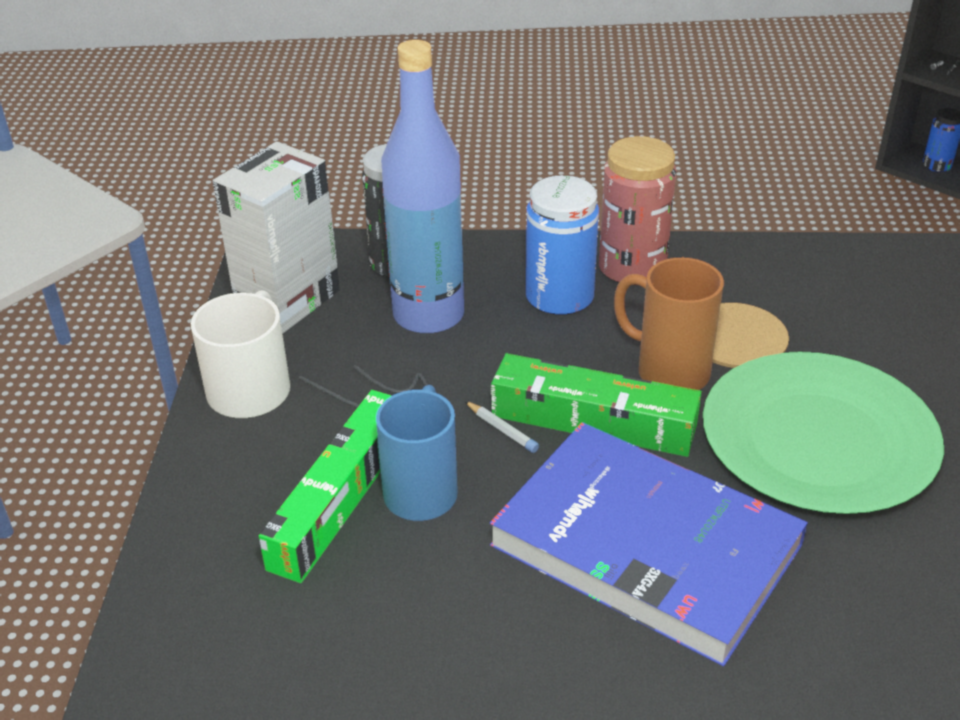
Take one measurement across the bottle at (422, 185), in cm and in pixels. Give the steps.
Actual size: about 7.3 cm
Edge pixels: (383, 187), (459, 185)
Apparent size = sqrt((459 - 383)^2 + (187 - 185)^2) = 76 px
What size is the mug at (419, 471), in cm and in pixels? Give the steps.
Actual size: about 11.3 cm
Edge pixels: (412, 390), (424, 519)
Apparent size = sqrt((424 - 412)^2 + (519 - 390)^2) = 130 px
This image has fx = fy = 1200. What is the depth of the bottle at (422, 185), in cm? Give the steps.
Depth = focal length * actual size / apparent size = 1200 * 7.3 / 76 = 115.3 cm
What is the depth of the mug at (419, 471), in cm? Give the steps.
Depth = focal length * actual size / apparent size = 1200 * 11.3 / 130 = 104.3 cm
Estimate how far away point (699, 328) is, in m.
1.127
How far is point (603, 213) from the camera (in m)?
1.284
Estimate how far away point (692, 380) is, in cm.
116.8
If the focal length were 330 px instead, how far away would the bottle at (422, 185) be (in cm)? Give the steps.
Depth = focal length * actual size / apparent size = 330 * 7.3 / 76 = 31.7 cm
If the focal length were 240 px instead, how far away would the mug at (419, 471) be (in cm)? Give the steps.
Depth = focal length * actual size / apparent size = 240 * 11.3 / 130 = 20.9 cm
